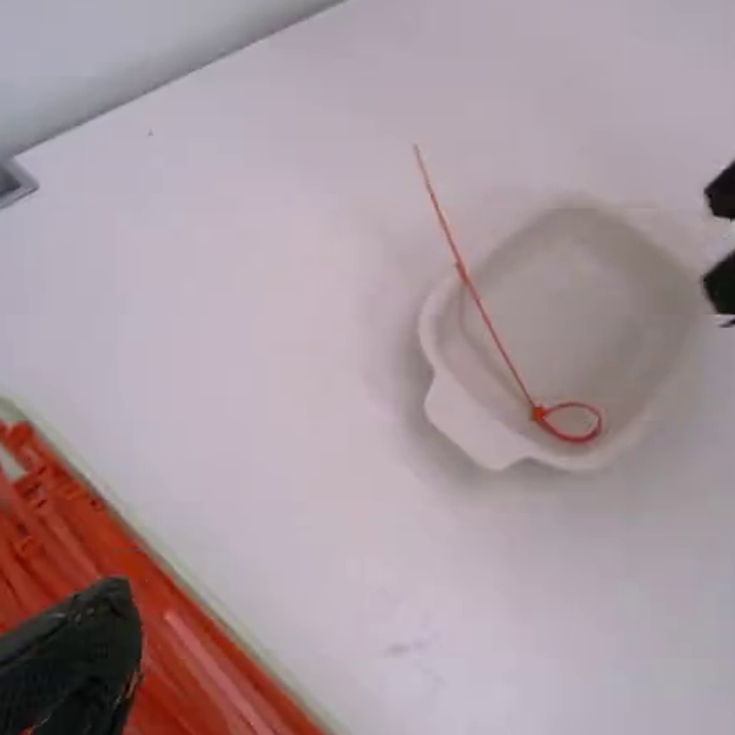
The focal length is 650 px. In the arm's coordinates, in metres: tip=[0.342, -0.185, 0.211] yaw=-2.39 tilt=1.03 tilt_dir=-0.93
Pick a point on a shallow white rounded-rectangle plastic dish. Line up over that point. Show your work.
Shallow white rounded-rectangle plastic dish: pixel (595, 310)
Where the gripper would land: (361, 722)
Offset right in the image ≈ 0.142 m
Offset up in the image ≈ 0.251 m
Image right, in the arm's axes = (cos(yaw), sin(yaw)) = (cos(-2.39), sin(-2.39)) = (-0.731, -0.683)
Image up, in the arm's axes = (-sin(yaw), cos(yaw)) = (0.683, -0.731)
Move = offset right · image right + offset up · image up = 0.142 · (-0.731, -0.683) + 0.251 · (0.683, -0.731) = (0.068, -0.280) m
Target = tip + move = (0.342, -0.185) + (0.068, -0.280) = (0.410, -0.465) m
Length of the move = √(0.068² + (-0.280)²) = 0.288 m
Already lined up (within 0.02 m)? 0.288 ≥ 0.02, so no
